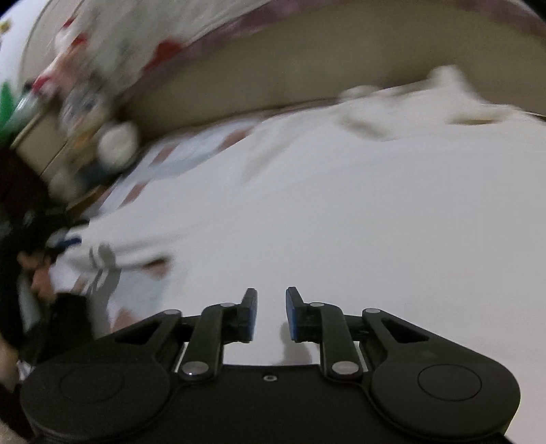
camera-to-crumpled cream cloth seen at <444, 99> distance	0.255 metres
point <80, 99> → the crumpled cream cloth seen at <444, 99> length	0.887 metres
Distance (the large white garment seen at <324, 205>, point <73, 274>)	0.558 metres
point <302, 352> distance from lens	0.185 metres
